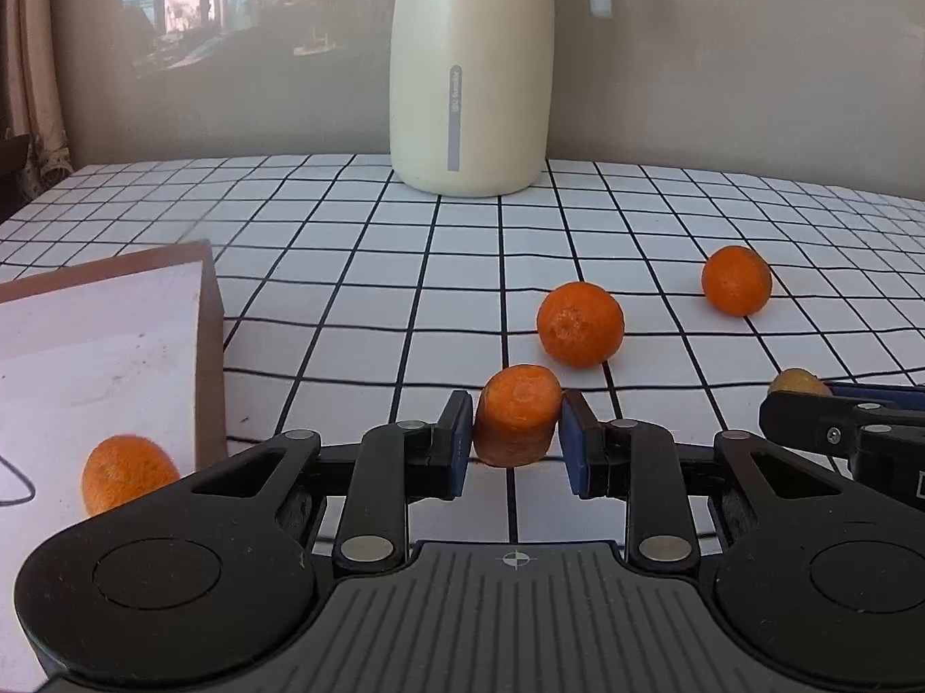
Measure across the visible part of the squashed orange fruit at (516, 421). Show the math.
Actual span ≈ 3.1 cm
Edge pixels: (509, 468), (525, 365)
Span in the image = √((525 − 509)² + (468 − 365)²) = 104 px
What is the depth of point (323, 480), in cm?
8.8
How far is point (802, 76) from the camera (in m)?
0.468
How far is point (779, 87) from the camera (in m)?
0.476
